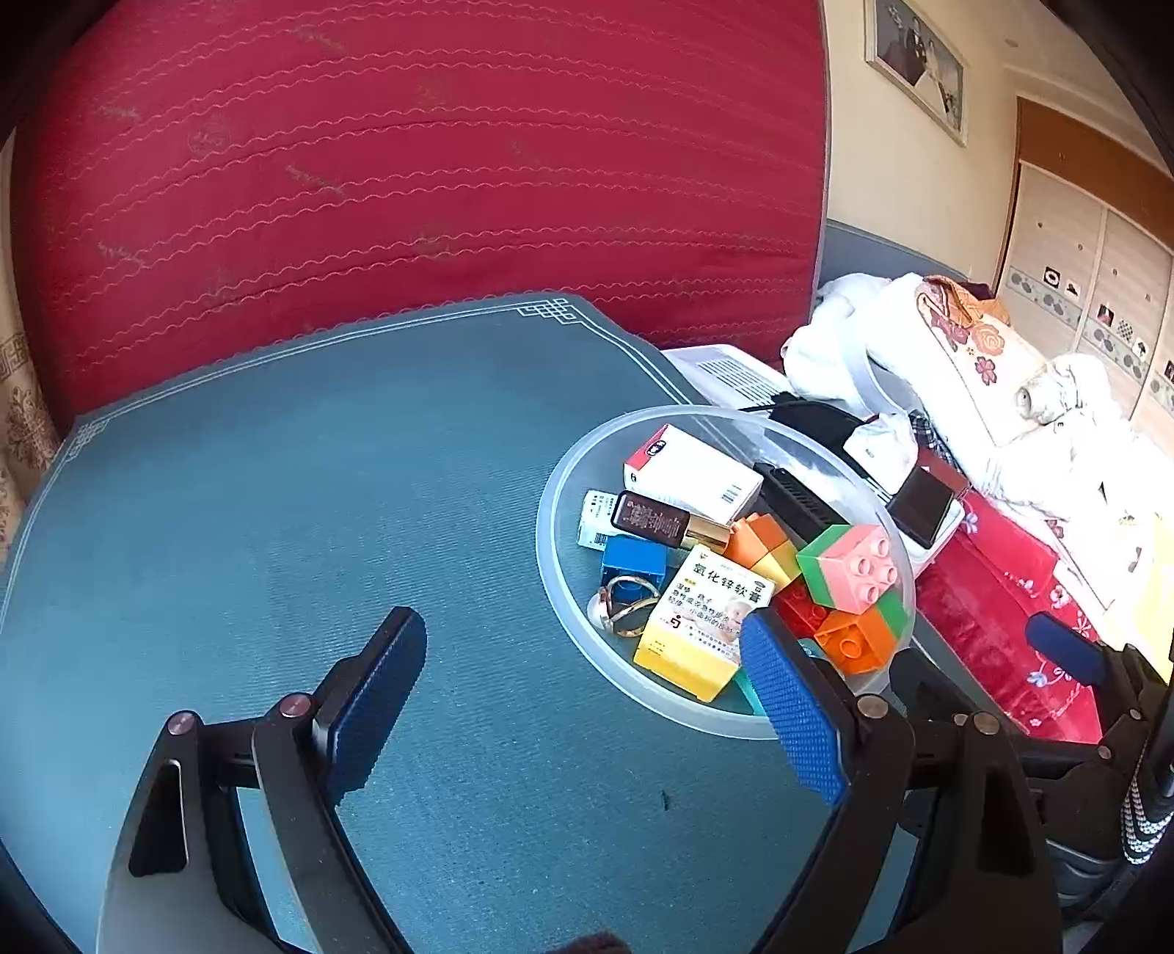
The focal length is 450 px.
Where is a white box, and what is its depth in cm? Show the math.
Position in the image: (674, 468)
Edge pixels: (636, 450), (749, 508)
Size in pixels = sqrt((749 - 636)**2 + (508 - 450)**2) = 127 px
Real size ~ 7.9 cm
Depth = focal length * real size / size in pixels = 450 * 7.9 / 127 = 28.0 cm
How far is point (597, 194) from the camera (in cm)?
61.5
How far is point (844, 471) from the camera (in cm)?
27.9
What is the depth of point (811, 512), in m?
0.251
